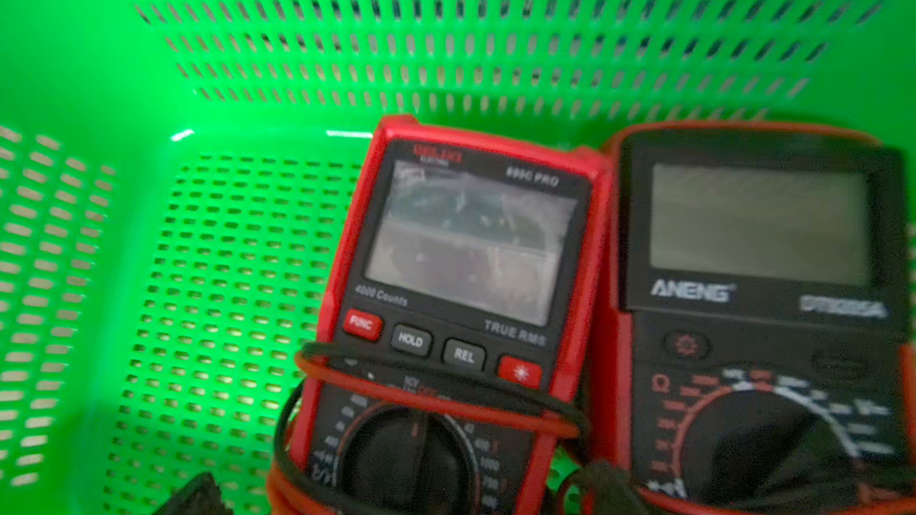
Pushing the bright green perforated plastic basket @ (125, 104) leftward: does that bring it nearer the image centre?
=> No.
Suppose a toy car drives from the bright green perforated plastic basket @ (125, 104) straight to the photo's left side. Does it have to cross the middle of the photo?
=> No.
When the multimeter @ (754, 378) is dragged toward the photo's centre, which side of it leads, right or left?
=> Left.
